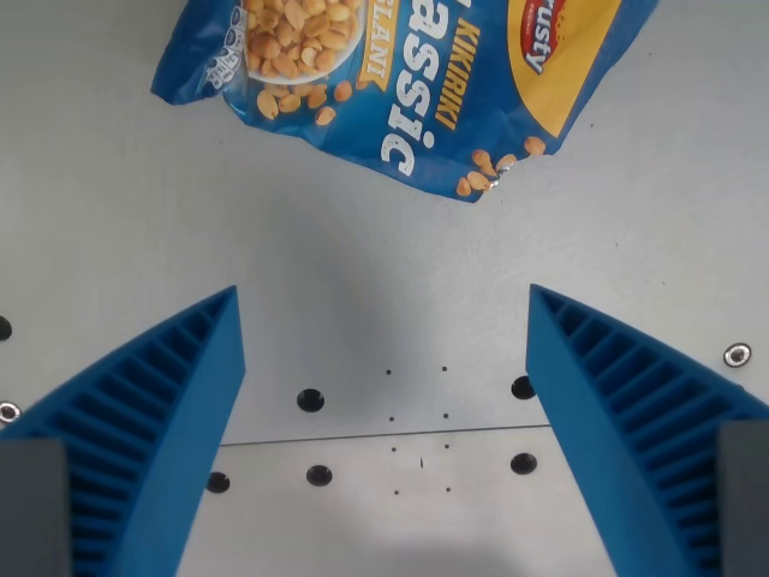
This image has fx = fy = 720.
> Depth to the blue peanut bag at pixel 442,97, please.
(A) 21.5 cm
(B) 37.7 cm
(B) 37.7 cm
